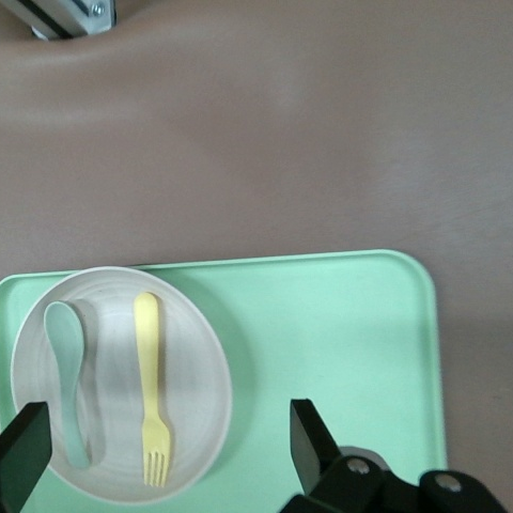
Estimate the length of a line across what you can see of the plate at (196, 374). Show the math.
True span ≈ 20.0 cm
Opposite edges: (61, 281), (184, 488)
Span in the image = √((184 - 61)² + (488 - 281)²) = 241 px
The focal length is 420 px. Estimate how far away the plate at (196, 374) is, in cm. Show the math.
Depth = focal length · true span / span in the image = 420 · 20.0 / 241 = 34.9 cm
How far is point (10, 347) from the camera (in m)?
0.40
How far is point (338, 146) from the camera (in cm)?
31.7
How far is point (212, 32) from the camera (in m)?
0.34
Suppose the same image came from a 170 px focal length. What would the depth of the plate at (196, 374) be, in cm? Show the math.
Depth = focal length · true span / span in the image = 170 · 20.0 / 241 = 14.1 cm
